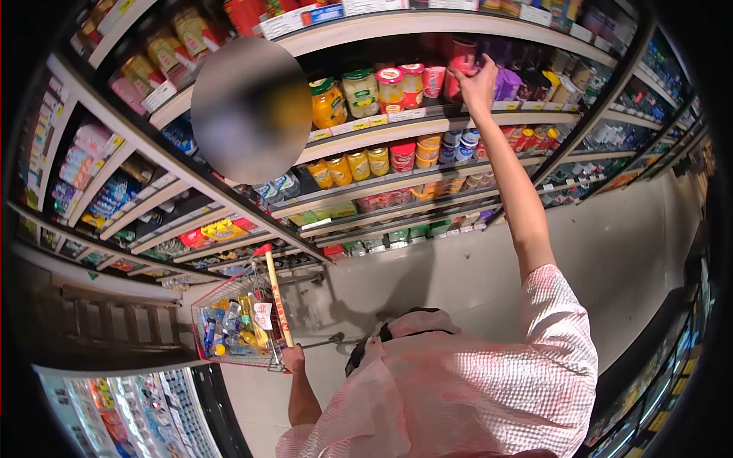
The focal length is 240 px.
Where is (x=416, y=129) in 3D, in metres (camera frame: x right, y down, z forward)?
(0.124, -0.247, 0.534)

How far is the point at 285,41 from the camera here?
255 millimetres

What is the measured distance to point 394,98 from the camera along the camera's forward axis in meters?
0.477

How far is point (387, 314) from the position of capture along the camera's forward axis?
168.0 cm

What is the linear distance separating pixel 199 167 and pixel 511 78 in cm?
85.1

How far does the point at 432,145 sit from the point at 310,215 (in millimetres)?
624

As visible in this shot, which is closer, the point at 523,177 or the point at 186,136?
the point at 523,177

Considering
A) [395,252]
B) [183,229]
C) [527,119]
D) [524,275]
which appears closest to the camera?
[524,275]

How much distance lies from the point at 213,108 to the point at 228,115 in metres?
0.063

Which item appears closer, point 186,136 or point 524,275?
point 524,275

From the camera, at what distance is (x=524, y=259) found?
0.349m

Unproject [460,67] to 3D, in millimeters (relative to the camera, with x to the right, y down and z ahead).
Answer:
(220, -378, 421)

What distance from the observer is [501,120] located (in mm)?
549

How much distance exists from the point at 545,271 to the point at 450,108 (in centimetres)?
45.2

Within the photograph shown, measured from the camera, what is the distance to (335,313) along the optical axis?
1.679 metres

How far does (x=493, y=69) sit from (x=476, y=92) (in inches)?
3.14

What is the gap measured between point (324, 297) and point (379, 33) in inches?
66.94

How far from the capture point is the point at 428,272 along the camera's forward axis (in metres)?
1.719

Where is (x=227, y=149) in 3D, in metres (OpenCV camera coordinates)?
(-0.380, -0.219, 0.534)

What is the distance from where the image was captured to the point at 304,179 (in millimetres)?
898

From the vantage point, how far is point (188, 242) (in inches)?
39.66

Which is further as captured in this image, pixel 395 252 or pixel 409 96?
pixel 395 252

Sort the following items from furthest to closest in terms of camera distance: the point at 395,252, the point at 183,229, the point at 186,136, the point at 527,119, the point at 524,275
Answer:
the point at 395,252
the point at 183,229
the point at 527,119
the point at 186,136
the point at 524,275
